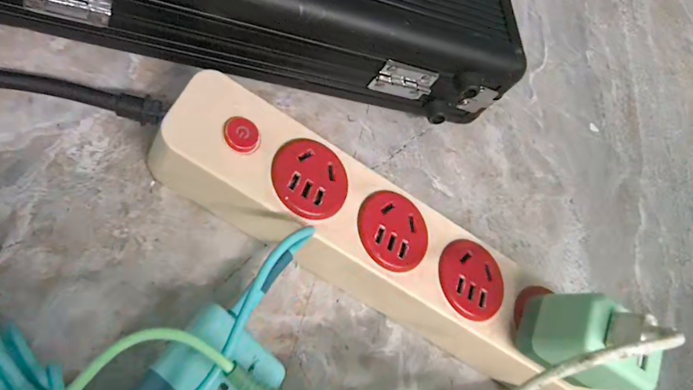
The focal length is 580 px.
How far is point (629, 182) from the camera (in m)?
0.419
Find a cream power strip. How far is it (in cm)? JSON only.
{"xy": [237, 156], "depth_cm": 24.8}
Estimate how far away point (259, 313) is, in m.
0.251
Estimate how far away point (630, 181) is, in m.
0.421
